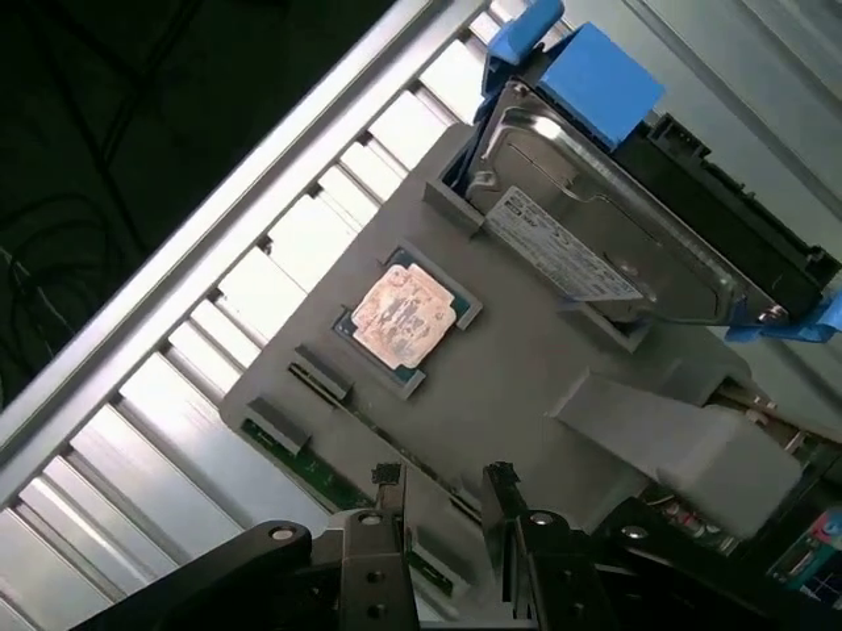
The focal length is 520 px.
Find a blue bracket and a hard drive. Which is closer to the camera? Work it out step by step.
Blue bracket: pixel (822, 322), depth ~ 12.6 cm
Hard drive: pixel (641, 237), depth ~ 14.6 cm
Depths: 12.6 < 14.6
Closer: blue bracket
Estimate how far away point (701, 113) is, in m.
0.288
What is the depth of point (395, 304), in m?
0.263
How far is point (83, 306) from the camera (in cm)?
108.8
